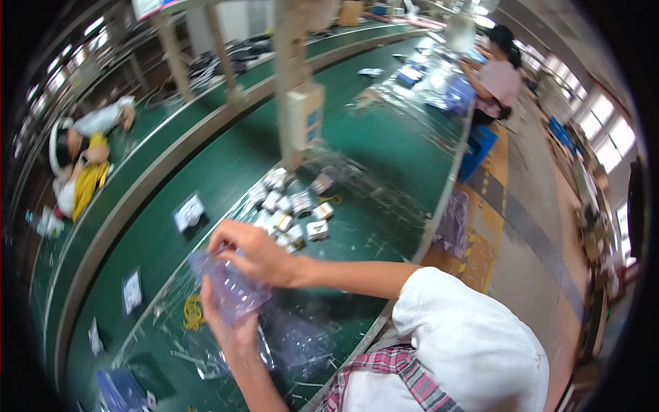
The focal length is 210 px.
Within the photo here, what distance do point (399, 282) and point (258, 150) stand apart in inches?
19.31

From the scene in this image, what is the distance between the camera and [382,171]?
53.3 cm

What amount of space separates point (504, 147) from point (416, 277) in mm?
2410

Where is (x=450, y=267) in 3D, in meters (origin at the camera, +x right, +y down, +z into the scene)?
(0.832, 0.376, 1.170)

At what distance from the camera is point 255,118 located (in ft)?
1.940

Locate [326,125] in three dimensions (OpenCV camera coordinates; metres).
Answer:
(0.008, -0.250, 0.590)

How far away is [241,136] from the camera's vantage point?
559 mm

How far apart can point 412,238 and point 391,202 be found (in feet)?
0.332

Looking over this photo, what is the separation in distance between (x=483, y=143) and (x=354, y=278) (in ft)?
4.912

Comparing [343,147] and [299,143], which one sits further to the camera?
[343,147]

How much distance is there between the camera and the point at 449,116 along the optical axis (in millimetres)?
711

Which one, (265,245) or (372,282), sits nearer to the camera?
(265,245)

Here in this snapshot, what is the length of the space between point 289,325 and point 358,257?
0.662 ft

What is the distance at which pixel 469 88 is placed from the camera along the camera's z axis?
27.29 inches

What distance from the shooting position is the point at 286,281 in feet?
0.884

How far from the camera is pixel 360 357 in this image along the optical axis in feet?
0.792

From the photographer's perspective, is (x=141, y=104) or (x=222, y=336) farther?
(x=141, y=104)

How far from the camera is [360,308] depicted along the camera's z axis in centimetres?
46.6

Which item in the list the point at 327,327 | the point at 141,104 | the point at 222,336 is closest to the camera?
the point at 222,336

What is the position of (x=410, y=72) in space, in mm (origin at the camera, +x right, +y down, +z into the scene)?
(419, -661, 796)

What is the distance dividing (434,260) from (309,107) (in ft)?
3.940

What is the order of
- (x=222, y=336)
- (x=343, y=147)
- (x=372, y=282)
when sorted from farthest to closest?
(x=343, y=147) → (x=372, y=282) → (x=222, y=336)

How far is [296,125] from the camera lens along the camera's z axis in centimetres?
34.9
